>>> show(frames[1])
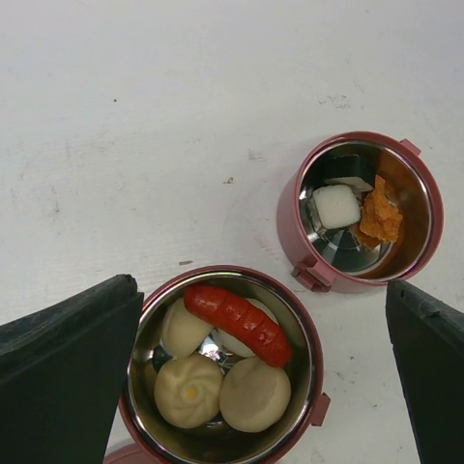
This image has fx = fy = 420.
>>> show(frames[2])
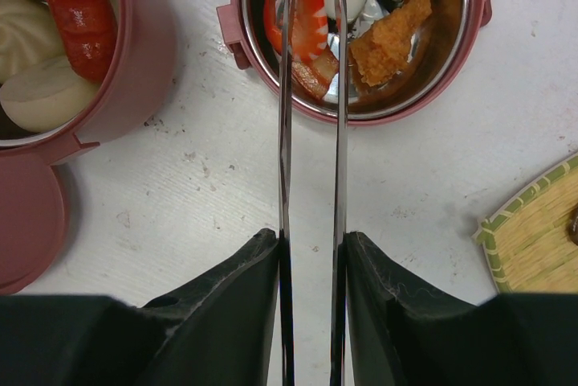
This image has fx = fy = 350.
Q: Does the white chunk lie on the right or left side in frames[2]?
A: Left
